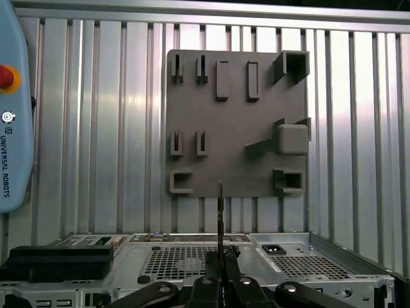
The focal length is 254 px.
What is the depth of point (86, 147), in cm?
36.5
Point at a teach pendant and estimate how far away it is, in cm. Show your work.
Pixel: (12, 109)
Endpoints: (16, 17), (16, 208)
Span in pixels = 208 - 17 = 191 px
True span ≈ 25.3 cm
Distance from the camera = focal length · true span / span in pixels = 254 · 25.3 / 191 = 33.6 cm
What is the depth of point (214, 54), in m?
0.376
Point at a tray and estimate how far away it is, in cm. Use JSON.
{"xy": [237, 129], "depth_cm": 37.4}
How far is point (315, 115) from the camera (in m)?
0.389
